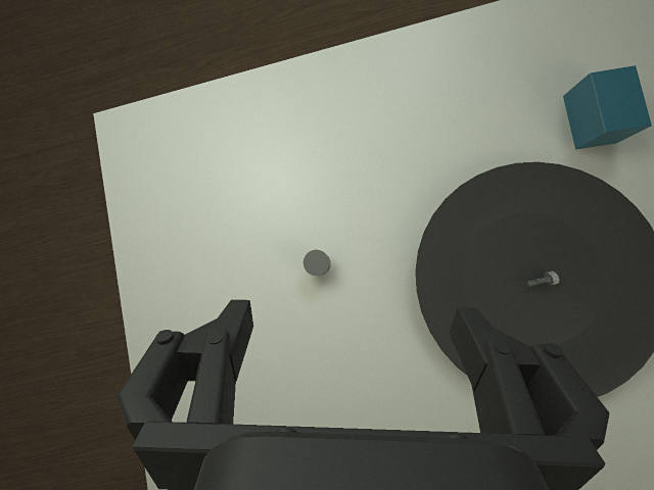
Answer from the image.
Operator: Range to the bolt at 547,278? (in cm)
Robot: 32.2cm
Operator: Give me the depth of the cylinder at 317,262. (in cm)
Robot: 33.2cm
Operator: What's the camera-distance offset of the spot at 528,88 beyond the box at 606,107? (in cm)
Robot: 5.1cm
Operator: How far are the box at 606,107 and the spot at 167,42 from each other? (in cm)
Robot: 162.9cm
Operator: How far away does the plate at 534,240 sit from the point where this was shot? (in cm)
Robot: 33.7cm
Operator: Find the depth of the spot at 570,193. (in cm)
Robot: 33.1cm
